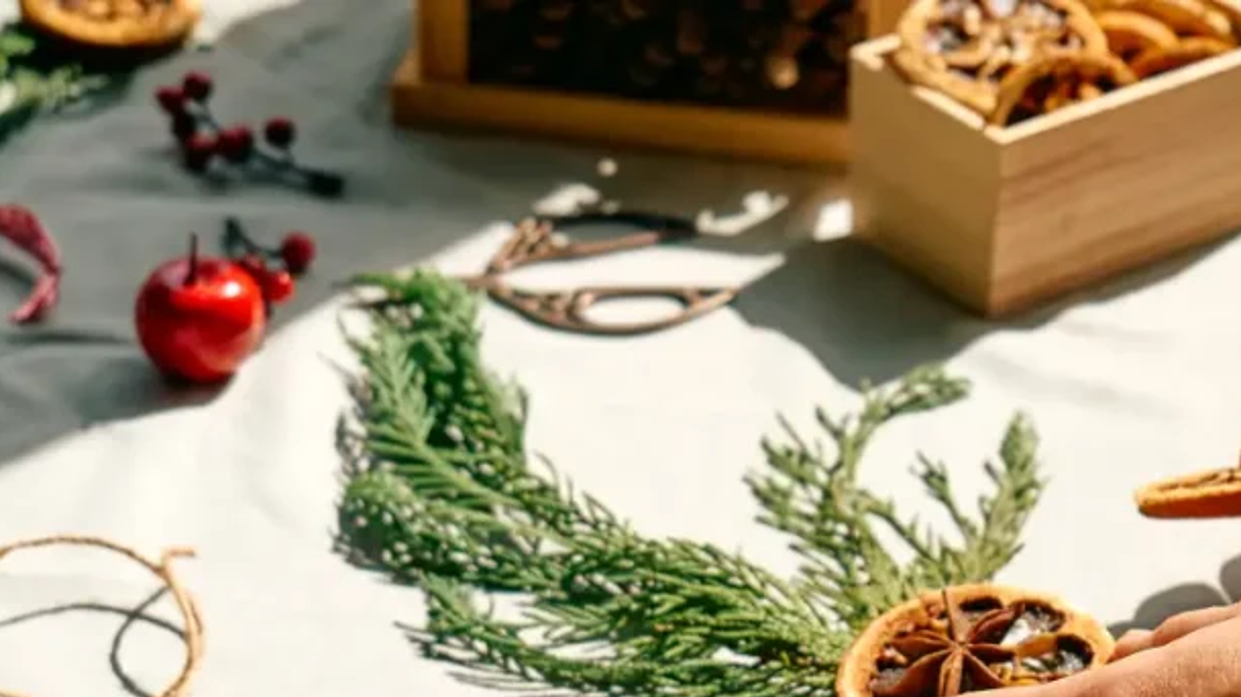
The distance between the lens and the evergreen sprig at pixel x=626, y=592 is 1026 mm.
